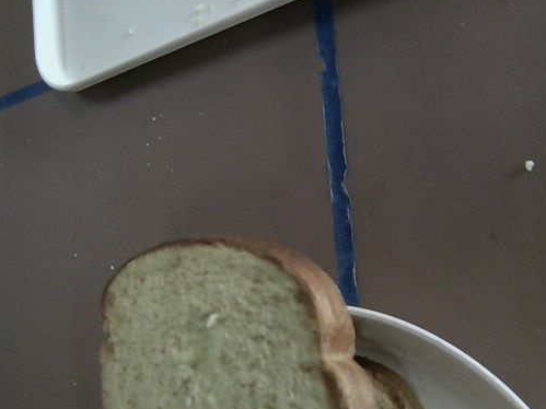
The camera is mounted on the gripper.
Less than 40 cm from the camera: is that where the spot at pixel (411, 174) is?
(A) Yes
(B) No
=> (A)
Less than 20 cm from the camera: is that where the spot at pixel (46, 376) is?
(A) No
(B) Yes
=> (A)
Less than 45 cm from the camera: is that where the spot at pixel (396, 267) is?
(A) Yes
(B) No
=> (A)
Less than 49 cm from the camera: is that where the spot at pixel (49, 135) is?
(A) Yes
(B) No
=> (A)
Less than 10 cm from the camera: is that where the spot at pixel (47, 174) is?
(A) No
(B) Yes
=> (A)
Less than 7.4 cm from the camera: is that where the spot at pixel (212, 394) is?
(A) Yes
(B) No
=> (B)
